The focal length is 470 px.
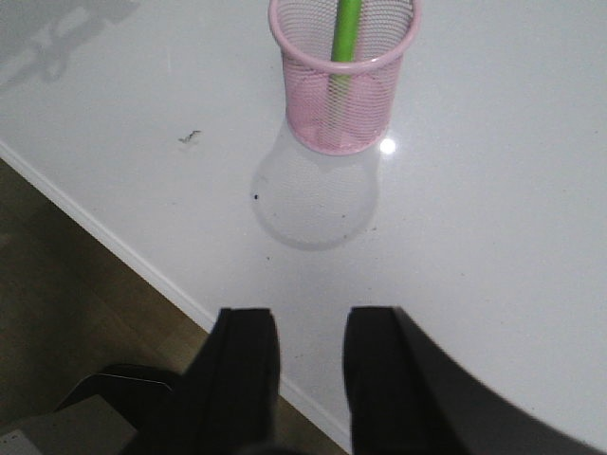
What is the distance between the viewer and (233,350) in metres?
0.094

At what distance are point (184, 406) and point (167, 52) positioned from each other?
1.251 feet

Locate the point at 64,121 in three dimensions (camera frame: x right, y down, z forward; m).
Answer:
(-0.191, -0.076, 0.380)

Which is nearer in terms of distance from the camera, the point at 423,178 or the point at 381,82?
the point at 381,82

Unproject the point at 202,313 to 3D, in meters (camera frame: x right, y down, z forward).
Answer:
(-0.065, 0.064, 0.312)

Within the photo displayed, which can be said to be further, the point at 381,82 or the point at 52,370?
the point at 52,370

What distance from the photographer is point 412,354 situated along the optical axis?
3.54 inches

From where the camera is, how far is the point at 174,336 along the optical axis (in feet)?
3.669

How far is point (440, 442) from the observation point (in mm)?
71

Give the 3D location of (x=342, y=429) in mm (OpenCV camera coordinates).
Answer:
(25, 127, 279)

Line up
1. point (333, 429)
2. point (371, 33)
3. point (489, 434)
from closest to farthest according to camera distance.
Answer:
1. point (489, 434)
2. point (333, 429)
3. point (371, 33)

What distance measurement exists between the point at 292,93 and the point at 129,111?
0.150m

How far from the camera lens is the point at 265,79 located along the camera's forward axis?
390 millimetres

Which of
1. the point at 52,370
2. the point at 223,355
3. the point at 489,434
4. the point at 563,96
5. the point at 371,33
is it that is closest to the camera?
the point at 489,434

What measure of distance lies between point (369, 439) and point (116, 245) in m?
0.293

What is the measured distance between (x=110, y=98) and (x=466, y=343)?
1.080 feet

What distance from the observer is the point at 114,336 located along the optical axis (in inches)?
44.25

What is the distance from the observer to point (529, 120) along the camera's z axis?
1.192 feet

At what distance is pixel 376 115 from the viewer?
1.063ft

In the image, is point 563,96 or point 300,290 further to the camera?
point 563,96

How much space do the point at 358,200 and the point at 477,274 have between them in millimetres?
96

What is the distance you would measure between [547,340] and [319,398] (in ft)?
0.486

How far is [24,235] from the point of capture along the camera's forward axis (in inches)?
48.88
